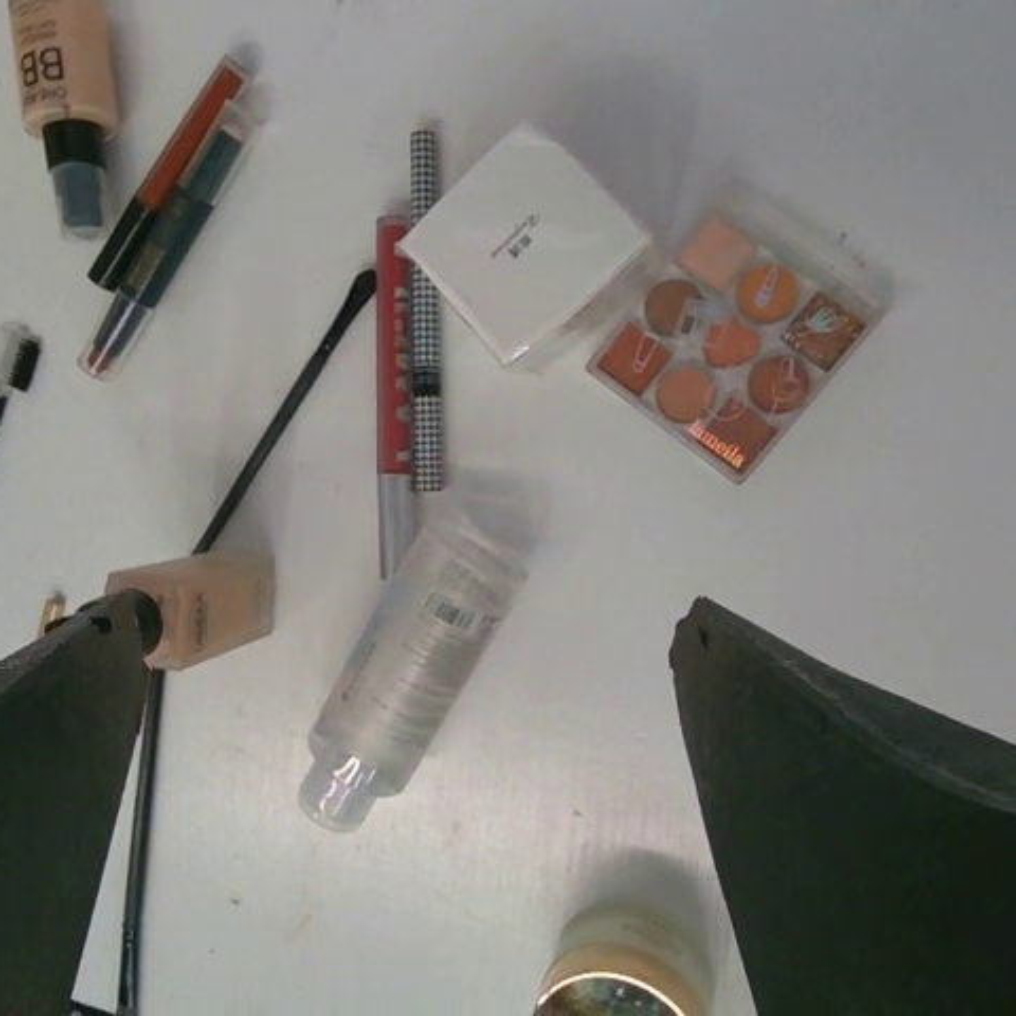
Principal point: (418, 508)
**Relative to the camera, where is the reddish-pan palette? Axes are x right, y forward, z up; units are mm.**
(106, 292, 59)

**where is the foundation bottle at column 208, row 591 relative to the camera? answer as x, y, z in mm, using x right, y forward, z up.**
(-73, 317, -29)

